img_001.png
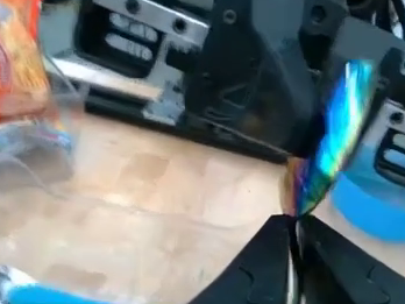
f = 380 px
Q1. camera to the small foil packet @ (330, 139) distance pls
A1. 3.6 in

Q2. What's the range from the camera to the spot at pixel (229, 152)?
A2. 22.5 in

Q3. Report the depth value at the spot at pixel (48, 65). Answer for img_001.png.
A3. 18.2 in

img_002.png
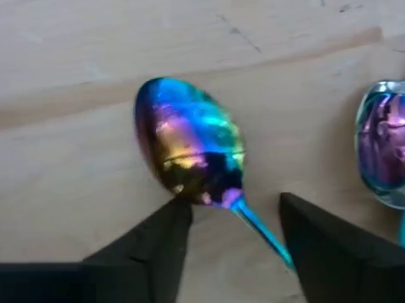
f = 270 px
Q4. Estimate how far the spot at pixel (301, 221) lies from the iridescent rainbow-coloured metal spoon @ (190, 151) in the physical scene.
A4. 1.6 in

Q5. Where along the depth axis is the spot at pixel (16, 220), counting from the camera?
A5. 4.1 in

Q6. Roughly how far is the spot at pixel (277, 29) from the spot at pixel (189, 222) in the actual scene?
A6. 3.2 in

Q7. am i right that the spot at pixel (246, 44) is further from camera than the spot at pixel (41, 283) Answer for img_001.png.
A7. No

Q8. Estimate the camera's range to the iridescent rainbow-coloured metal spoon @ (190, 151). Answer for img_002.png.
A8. 3.5 in

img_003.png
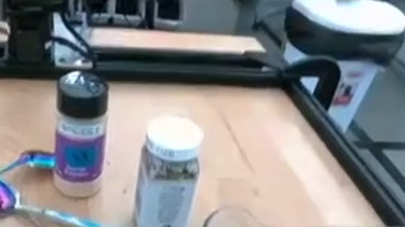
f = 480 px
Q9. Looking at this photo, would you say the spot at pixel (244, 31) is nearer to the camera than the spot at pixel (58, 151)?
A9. No

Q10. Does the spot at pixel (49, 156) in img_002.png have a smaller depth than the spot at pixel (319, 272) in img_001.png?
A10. No

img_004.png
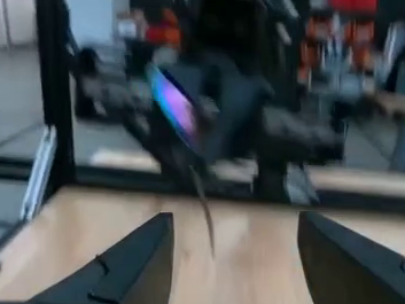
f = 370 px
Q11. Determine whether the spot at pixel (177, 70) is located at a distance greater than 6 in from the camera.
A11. Yes

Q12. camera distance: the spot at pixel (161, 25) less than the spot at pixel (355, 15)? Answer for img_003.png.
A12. No

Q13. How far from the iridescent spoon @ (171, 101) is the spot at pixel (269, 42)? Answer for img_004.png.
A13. 3.3 in

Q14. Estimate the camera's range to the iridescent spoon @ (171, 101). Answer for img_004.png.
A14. 8.7 in

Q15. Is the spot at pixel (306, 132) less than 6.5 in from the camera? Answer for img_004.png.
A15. No

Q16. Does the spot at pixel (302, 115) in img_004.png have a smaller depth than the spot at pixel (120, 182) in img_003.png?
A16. Yes

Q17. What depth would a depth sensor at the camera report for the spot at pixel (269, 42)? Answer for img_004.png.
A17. 10.0 in

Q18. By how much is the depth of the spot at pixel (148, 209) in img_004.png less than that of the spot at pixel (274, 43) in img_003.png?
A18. 94.0 in

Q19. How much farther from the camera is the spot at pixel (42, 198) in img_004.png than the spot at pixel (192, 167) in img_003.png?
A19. 8.2 in

